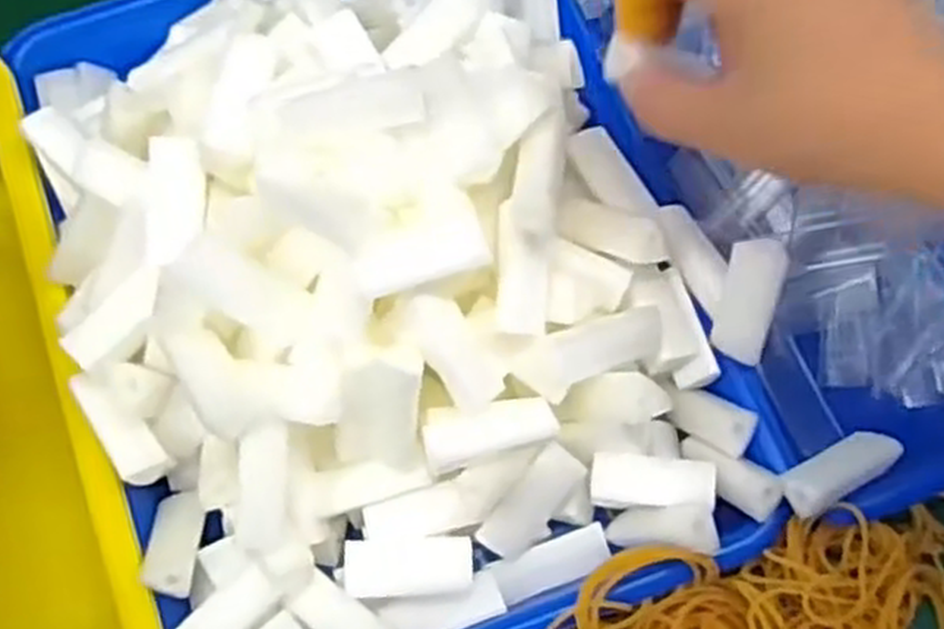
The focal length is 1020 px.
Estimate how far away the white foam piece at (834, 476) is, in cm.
37.0
